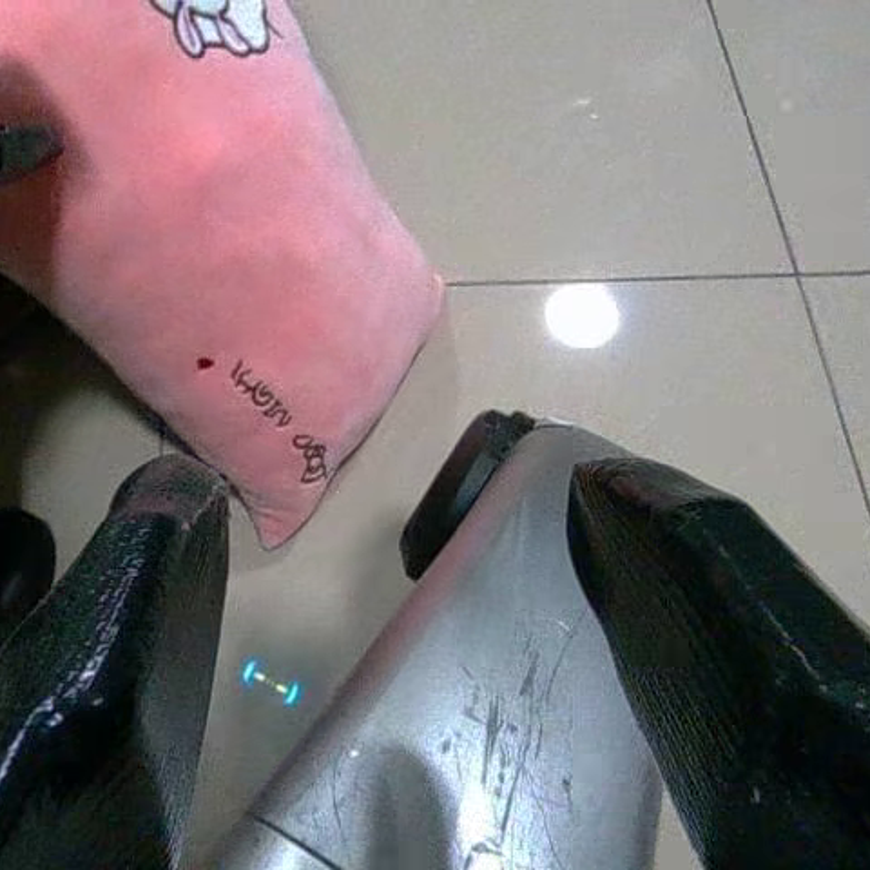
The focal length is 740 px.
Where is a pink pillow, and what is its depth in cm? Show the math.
Location: (209, 231)
Edge pixels: (78, 331), (317, 76)
Size in the image = √((317 - 78)² + (331 - 76)²) = 349 px
Actual size ≈ 21.3 cm
Depth = focal length × actual size / size in the image = 740 × 21.3 / 349 = 45.2 cm
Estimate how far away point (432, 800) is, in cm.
13.5
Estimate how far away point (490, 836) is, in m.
0.135
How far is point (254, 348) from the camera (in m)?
0.467
